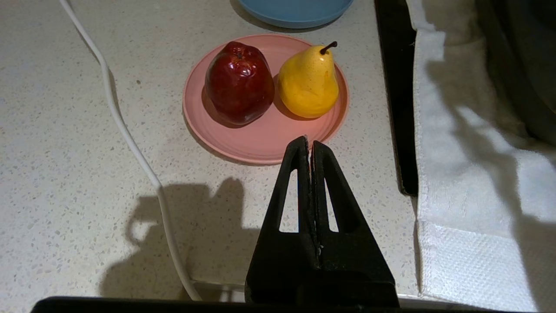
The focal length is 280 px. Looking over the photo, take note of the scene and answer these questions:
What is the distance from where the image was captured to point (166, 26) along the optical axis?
0.418 metres

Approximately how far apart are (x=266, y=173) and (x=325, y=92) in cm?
10.9

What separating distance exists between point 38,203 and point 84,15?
0.980 feet

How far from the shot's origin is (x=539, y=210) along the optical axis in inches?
11.58

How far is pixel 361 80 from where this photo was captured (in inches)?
15.29

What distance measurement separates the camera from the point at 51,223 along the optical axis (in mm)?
277

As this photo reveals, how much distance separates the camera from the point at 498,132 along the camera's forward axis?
339 mm

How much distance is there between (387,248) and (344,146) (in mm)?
121

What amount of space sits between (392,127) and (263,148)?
0.542 feet

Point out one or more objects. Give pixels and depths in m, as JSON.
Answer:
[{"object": "yellow pear", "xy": [308, 82], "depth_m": 0.293}, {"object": "red apple", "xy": [238, 82], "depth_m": 0.275}, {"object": "pink plate", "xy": [260, 143], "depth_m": 0.326}]

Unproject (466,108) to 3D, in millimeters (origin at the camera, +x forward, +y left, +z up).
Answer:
(359, -239, 68)

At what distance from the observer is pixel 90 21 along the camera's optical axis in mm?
416

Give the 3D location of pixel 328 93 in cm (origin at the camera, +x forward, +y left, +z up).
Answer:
(30.6, -5.4, 7.4)

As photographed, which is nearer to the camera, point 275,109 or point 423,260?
point 423,260

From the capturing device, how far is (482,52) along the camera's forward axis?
1.308 feet

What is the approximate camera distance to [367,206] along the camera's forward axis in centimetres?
30.1

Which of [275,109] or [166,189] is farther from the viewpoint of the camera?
[275,109]
